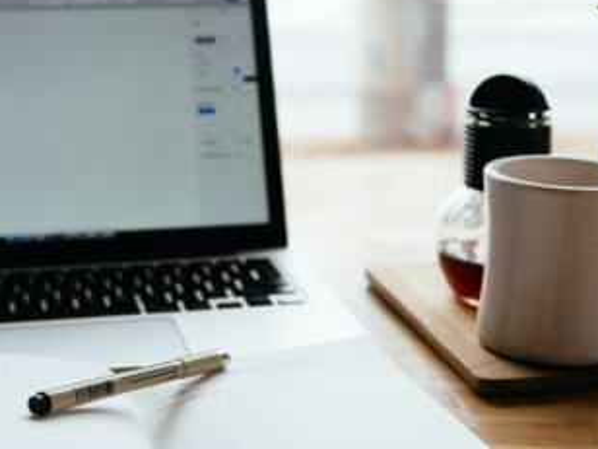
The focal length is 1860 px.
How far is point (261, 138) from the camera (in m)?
1.241
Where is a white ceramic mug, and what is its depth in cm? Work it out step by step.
Position in the image: (560, 259)
Edge pixels: (556, 364), (564, 158)
Apparent size = √((564 - 556)² + (364 - 158)²) = 206 px
Real size ≈ 11.4 cm
Distance from the camera = focal length · real size / apparent size = 1860 · 11.4 / 206 = 102.9 cm
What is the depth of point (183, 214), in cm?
123.2
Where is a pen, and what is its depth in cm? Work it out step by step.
Position in the image: (127, 381)
Edge pixels: (28, 405), (228, 356)
Apparent size = √((228 - 28)² + (405 - 356)²) = 206 px
Real size ≈ 10.6 cm
Distance from the camera = focal length · real size / apparent size = 1860 · 10.6 / 206 = 95.7 cm
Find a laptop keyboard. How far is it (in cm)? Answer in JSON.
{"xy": [63, 294], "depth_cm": 115.1}
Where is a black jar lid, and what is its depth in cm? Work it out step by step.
Position in the image: (503, 125)
Edge pixels: (465, 183), (532, 84)
Apparent size = √((532 - 465)² + (183 - 84)²) = 120 px
Real size ≈ 7.2 cm
Distance from the camera = focal length · real size / apparent size = 1860 · 7.2 / 120 = 111.6 cm
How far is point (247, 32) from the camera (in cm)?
124.4
